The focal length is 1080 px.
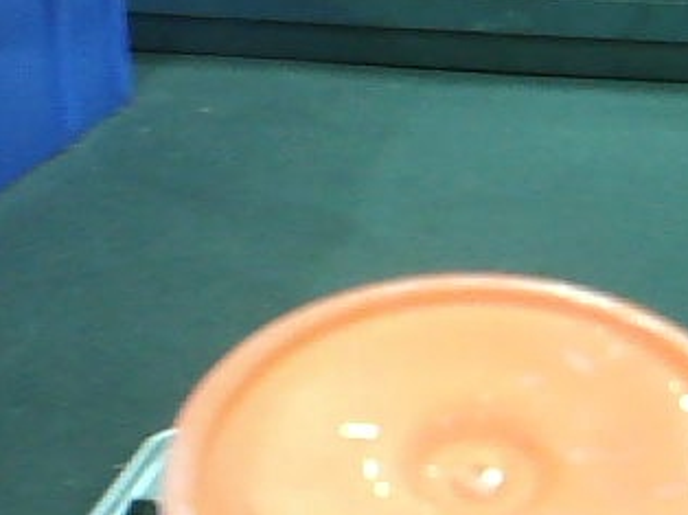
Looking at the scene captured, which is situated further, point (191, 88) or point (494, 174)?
point (191, 88)

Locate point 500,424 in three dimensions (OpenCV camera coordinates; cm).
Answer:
(1.2, 1.3, 8.3)

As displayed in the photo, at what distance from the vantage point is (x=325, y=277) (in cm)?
70.7

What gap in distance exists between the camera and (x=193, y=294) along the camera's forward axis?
0.692m

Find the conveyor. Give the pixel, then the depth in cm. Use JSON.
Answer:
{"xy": [673, 178], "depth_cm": 82.8}

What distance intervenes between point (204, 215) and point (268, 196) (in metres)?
0.054

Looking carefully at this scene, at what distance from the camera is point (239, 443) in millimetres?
83

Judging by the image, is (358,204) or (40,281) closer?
(40,281)

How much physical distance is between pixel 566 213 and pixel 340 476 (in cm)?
72.0

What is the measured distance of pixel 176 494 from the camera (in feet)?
0.262

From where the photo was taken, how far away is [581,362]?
88 millimetres

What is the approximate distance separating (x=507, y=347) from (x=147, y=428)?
1.621 feet

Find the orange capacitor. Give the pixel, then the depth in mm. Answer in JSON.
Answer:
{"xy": [478, 485], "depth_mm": 79}

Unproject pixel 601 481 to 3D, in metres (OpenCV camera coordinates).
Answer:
(0.019, 0.016, 0.078)

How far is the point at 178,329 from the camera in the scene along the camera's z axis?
0.651 m

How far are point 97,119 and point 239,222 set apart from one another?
0.251 metres

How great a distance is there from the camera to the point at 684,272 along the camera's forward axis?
2.261ft

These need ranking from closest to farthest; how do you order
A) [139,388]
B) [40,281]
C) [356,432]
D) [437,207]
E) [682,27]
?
[356,432]
[139,388]
[40,281]
[437,207]
[682,27]

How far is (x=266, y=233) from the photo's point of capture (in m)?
0.768
